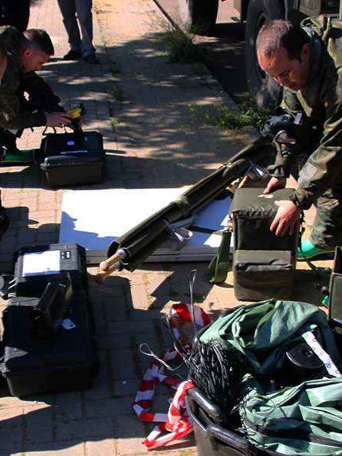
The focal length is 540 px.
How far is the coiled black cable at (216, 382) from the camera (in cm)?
199.5
